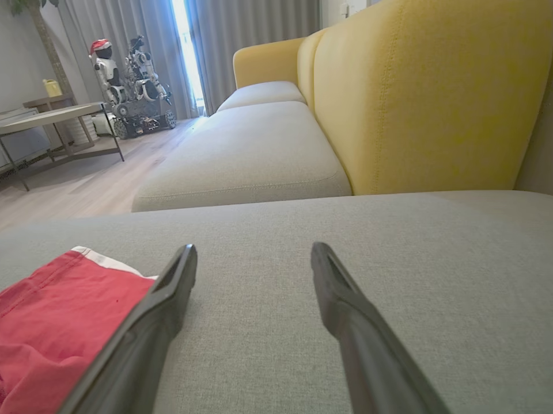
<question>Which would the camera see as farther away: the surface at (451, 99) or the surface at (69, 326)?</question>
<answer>The surface at (451, 99), it's more distant.</answer>
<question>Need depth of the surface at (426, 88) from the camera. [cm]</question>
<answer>The camera is 53.1 centimeters from the surface at (426, 88).</answer>
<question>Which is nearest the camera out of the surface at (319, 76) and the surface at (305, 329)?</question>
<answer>The nearer one is the surface at (305, 329).</answer>
